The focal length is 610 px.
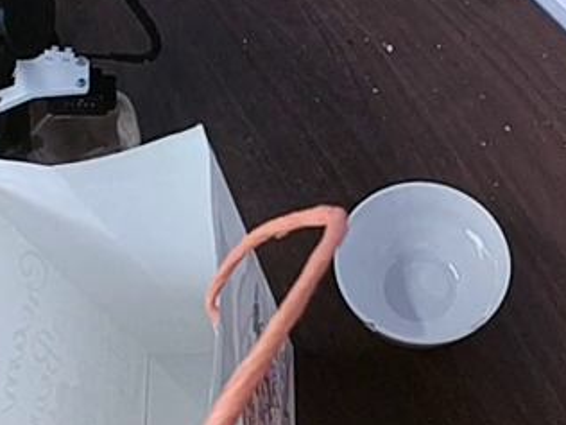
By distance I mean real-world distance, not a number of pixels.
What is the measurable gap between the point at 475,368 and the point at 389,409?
2.73 inches

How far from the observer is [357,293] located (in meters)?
0.400

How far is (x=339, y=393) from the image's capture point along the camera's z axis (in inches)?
16.40

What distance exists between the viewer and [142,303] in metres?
0.330

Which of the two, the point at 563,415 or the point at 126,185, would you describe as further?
the point at 563,415

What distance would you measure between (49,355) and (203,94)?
347 millimetres

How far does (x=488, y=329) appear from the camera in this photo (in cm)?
42.4

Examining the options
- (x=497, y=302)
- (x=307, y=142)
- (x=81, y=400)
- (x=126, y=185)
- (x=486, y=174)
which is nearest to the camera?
(x=126, y=185)

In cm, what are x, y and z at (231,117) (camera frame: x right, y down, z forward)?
(-4.6, -8.6, 54.7)

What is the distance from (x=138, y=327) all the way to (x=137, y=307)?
0.118ft

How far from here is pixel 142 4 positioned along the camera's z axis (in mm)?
645

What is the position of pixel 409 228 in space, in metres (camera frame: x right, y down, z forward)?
(0.092, 0.011, 0.436)

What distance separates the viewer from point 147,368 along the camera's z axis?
440mm

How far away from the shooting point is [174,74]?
1.914 feet

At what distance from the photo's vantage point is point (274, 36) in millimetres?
590

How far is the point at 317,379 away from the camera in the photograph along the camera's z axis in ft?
1.390

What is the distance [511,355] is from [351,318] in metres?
0.122

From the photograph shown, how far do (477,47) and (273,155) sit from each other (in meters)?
0.227

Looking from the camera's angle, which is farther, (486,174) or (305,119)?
(305,119)

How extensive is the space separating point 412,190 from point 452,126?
0.411 feet

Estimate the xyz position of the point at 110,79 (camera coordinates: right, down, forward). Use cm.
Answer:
(-13.3, -10.3, 45.1)

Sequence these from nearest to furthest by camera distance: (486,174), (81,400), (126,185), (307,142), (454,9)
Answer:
1. (126,185)
2. (81,400)
3. (486,174)
4. (307,142)
5. (454,9)

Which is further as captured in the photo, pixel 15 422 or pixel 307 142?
pixel 307 142
